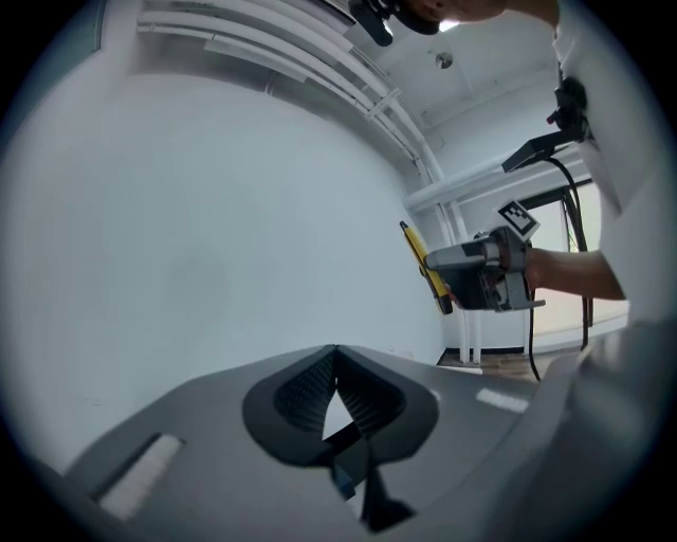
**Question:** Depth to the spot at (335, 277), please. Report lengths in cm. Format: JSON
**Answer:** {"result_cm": 61.4}

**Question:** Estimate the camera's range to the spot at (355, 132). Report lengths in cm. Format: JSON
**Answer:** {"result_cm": 99.5}

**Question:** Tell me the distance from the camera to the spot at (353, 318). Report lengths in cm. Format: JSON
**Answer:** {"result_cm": 62.4}

